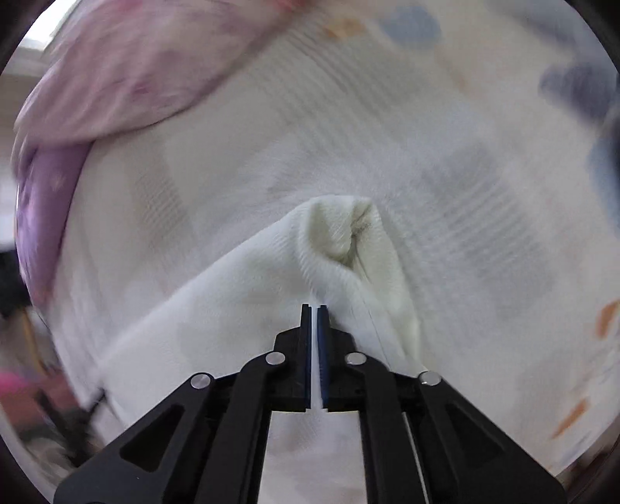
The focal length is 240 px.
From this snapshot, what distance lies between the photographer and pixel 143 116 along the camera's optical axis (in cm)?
21.3

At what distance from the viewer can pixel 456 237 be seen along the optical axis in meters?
0.148

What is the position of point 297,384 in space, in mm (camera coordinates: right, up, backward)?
(-5, -44, -74)

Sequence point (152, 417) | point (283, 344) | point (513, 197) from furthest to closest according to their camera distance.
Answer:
point (513, 197)
point (283, 344)
point (152, 417)

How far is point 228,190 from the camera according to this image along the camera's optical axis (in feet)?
0.671

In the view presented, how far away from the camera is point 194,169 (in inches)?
8.51

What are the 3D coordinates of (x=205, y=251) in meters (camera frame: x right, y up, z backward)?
(-0.099, 0.003, -0.215)

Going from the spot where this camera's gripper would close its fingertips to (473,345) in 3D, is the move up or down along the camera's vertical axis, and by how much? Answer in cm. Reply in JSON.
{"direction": "down", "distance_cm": 3.3}

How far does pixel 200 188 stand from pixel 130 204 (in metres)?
0.137

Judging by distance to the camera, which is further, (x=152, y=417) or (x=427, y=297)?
(x=427, y=297)

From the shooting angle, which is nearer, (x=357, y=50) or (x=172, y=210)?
(x=357, y=50)

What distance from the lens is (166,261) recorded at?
23.3 cm

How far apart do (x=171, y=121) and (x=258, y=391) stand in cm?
30.2

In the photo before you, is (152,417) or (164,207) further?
(164,207)

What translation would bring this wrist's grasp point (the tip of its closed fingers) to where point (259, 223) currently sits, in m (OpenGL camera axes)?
(-0.043, 0.062, -0.066)

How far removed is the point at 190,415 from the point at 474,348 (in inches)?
7.35

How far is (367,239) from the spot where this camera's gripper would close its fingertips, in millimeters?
58

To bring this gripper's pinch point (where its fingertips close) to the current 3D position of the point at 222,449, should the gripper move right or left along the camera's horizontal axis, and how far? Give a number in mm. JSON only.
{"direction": "left", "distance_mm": 23}

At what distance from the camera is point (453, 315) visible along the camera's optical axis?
0.150m

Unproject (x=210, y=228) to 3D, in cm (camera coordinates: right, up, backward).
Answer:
(-9.4, 2.5, -21.2)

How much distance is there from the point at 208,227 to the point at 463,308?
0.226 m

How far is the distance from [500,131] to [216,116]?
0.262m

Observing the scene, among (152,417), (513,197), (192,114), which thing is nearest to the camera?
(152,417)

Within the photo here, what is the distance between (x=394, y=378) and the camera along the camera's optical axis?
7.0 cm

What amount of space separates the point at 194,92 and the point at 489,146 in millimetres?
293

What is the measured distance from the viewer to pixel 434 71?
0.138 metres

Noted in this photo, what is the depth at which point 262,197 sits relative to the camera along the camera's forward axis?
19.4 centimetres
